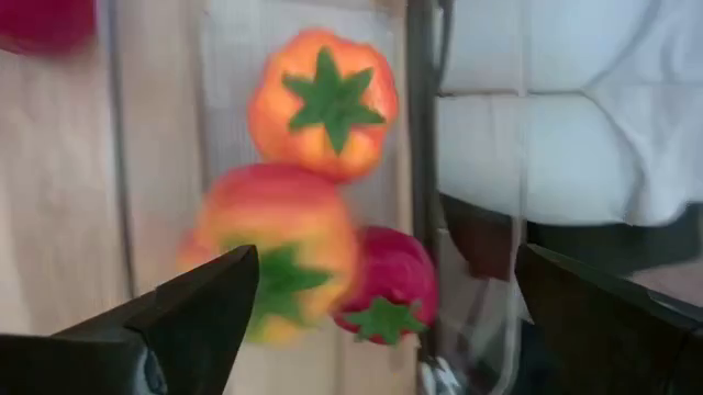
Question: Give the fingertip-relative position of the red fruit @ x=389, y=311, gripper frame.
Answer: right by 0.7 centimeters; down by 5.8 centimeters; forward by 5.3 centimeters

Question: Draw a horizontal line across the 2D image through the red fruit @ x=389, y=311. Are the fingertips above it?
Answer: yes

